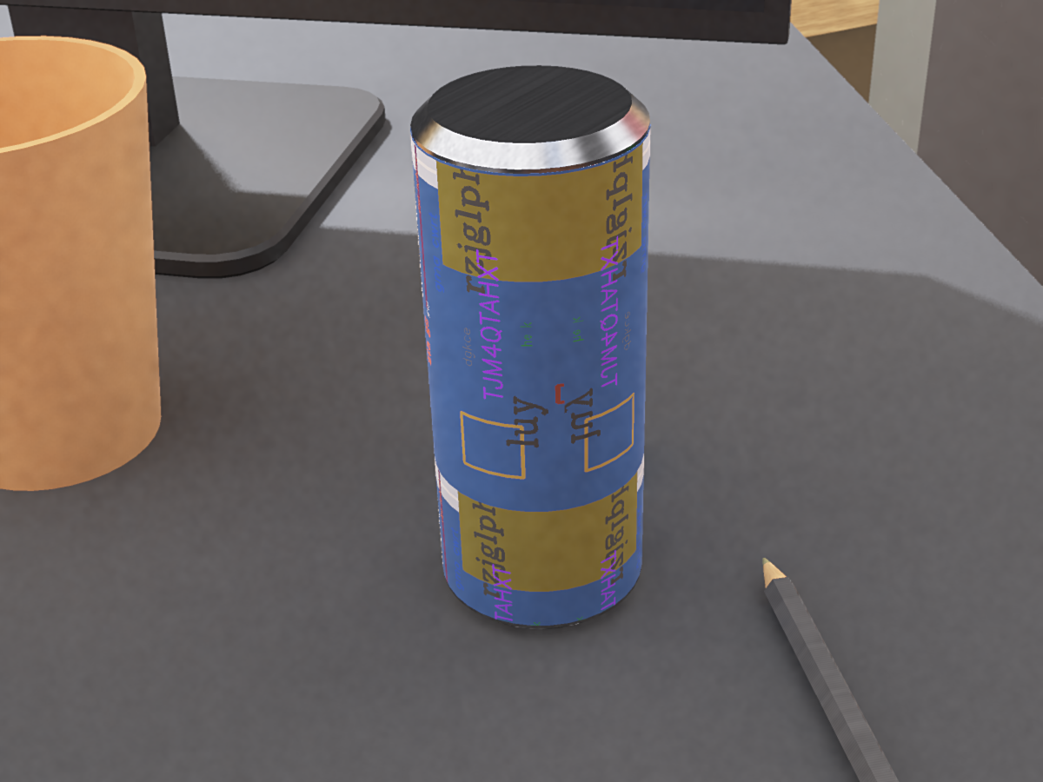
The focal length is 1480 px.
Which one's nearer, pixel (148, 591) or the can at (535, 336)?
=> can at (535, 336)
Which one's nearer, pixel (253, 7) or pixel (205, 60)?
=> pixel (253, 7)
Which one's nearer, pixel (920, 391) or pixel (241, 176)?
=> pixel (920, 391)
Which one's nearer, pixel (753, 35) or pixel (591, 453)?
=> pixel (591, 453)
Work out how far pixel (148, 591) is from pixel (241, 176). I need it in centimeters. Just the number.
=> 24.2
